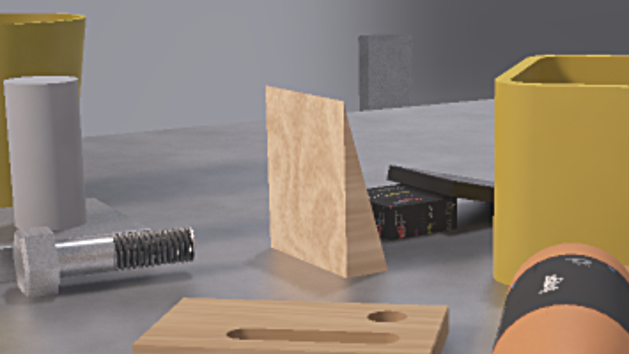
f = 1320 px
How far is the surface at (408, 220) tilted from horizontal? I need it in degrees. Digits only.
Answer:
90
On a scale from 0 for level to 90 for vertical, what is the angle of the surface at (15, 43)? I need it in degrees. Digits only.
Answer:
82
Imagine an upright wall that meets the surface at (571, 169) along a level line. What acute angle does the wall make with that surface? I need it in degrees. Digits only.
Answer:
0
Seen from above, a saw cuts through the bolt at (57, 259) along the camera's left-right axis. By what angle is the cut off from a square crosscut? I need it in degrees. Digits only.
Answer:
68
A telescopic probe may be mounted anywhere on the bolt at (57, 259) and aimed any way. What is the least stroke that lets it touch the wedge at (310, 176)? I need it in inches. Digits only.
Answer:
1.9
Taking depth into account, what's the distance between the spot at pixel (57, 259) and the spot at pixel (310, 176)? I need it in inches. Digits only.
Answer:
4.4
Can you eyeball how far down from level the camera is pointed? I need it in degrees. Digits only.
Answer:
11
